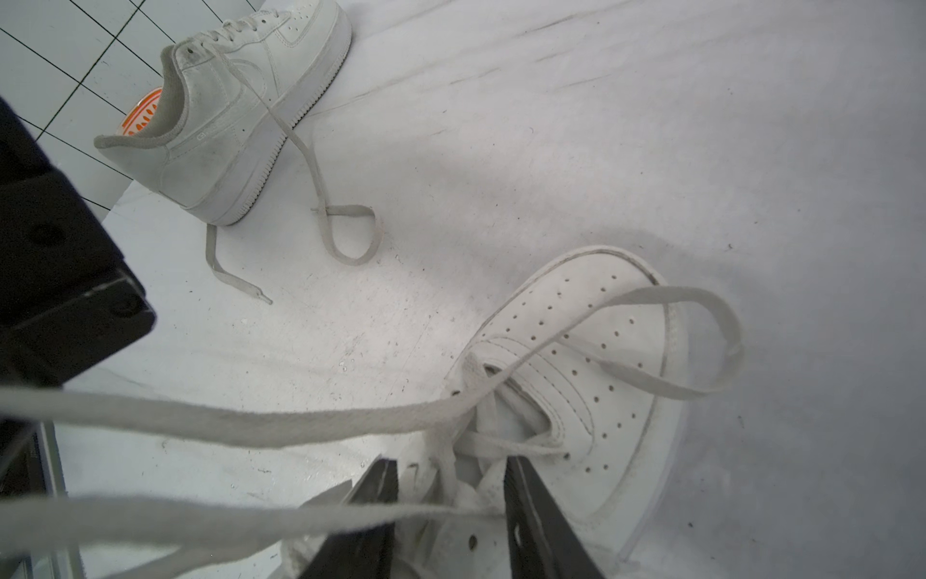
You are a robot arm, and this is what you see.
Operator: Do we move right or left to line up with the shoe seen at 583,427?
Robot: right
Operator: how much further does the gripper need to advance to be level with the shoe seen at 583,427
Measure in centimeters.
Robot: 3.5
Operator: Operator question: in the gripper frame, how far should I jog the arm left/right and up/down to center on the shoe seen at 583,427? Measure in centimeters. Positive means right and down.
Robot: (5.5, 2.0)
